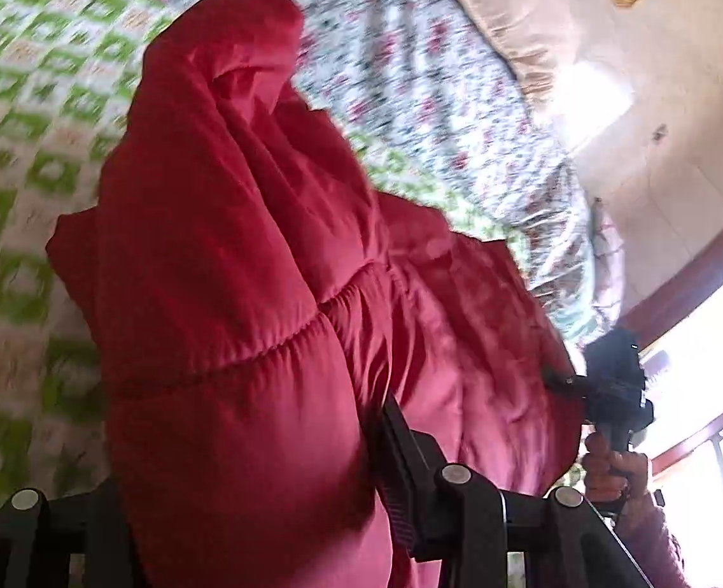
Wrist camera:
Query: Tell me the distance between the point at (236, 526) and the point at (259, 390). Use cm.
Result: Somewhere around 2.8 cm.
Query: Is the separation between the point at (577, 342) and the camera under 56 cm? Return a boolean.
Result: false
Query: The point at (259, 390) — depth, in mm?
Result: Depth: 74 mm.
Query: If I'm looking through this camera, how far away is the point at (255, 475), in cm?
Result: Its depth is about 6.8 cm.
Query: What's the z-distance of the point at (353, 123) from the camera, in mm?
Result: I'd say 564 mm.
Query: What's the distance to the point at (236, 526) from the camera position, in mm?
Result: 63 mm or so.
